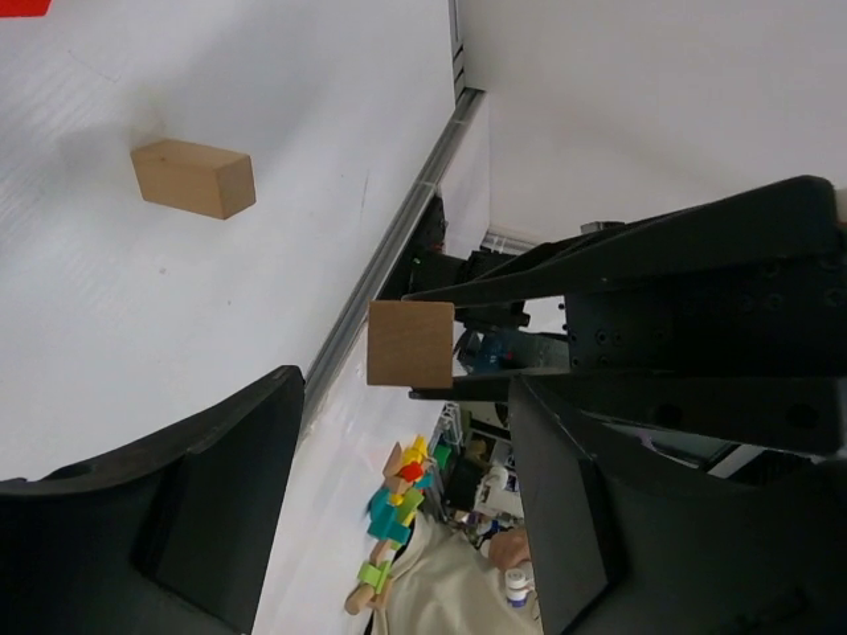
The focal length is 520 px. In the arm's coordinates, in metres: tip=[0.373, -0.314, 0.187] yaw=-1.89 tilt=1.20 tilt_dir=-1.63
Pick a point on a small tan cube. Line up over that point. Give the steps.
Small tan cube: at (192, 177)
Going straight down, the gripper lands at: (402, 380)
Gap right in the image ≈ 0.071 m, after correcting for the viewing angle (in raw pixels, the point is left of the landing spot)
Gap up in the image ≈ 0.015 m
Image right, in the arm's axes = (cos(yaw), sin(yaw)) = (cos(-1.89), sin(-1.89)) = (-0.314, -0.949)
Image up, in the arm's axes = (-sin(yaw), cos(yaw)) = (0.949, -0.314)
Move = gap right * image right + gap up * image up = 0.071 * (-0.314, -0.949) + 0.015 * (0.949, -0.314) = (-0.008, -0.072) m
Target = tip + move = (0.373, -0.314) + (-0.008, -0.072) = (0.365, -0.386) m
Distance to move = sqrt((-0.008)^2 + (-0.072)^2) = 0.072 m
Lined up already (within 0.02 m)? 0.072 >= 0.02, so no
